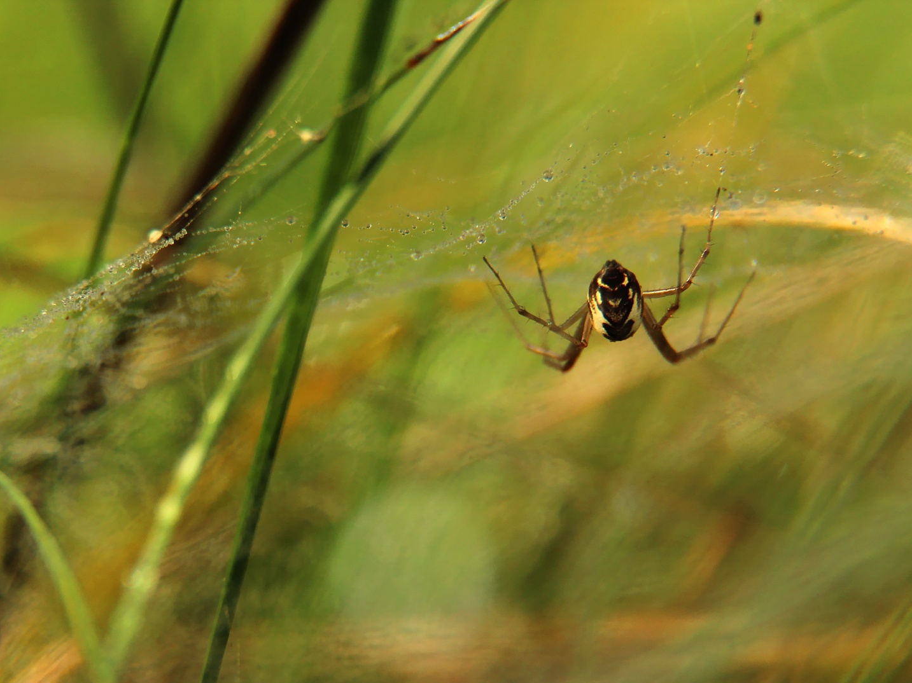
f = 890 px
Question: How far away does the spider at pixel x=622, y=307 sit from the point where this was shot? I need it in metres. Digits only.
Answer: 0.050

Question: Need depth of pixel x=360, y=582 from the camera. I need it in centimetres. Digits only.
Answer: 5.3

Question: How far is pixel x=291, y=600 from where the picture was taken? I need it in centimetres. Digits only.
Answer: 5.0

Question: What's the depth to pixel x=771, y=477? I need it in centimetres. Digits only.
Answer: 5.4

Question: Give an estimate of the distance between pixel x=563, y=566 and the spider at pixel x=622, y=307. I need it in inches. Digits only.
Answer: 0.6

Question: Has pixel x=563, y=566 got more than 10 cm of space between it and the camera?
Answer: no

